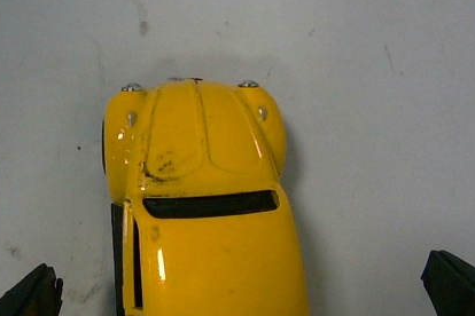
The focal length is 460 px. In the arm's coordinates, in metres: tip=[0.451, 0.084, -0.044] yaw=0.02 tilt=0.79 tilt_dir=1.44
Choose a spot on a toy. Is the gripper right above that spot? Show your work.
Toy: pixel (208, 263)
Spot straight below the gripper: (220, 268)
Gap right in the image ≈ -0.004 m
Gap up in the image ≈ 0.000 m
Image right, in the arm's axes = (cos(yaw), sin(yaw)) = (cos(0.02), sin(0.02)) = (1.000, 0.020)
Image up, in the arm's axes = (-sin(yaw), cos(yaw)) = (-0.020, 1.000)
Move = gap right * image right + gap up * image up = -0.004 * (1.000, 0.020) + 0.000 * (-0.020, 1.000) = (-0.004, 0.000) m
New position = tip + move = (0.451, 0.084) + (-0.004, 0.000) = (0.447, 0.084) m
Distance to move = sqrt((-0.004)^2 + 0.000^2) = 0.004 m
Lined up (within 0.02 m)? 0.004 < 0.02, so yes
